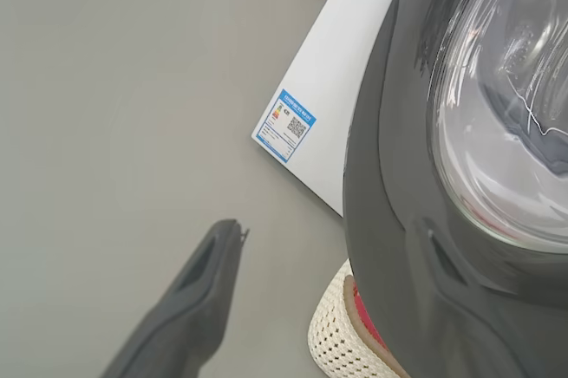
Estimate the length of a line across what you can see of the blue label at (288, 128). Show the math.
Actual span ≈ 6.4 cm
Edges: (267, 114), (302, 138)
Span in the image = √((302 - 267)² + (138 - 114)²) = 42 px
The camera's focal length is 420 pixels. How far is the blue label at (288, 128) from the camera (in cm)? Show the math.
Depth = focal length × actual span / span in the image = 420 × 6.4 / 42 = 64.0 cm
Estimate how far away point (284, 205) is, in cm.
67.7
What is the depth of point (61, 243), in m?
0.461
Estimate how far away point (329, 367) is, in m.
0.545
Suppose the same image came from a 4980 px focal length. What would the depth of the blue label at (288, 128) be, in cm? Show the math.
Depth = focal length × actual span / span in the image = 4980 × 6.4 / 42 = 758.9 cm
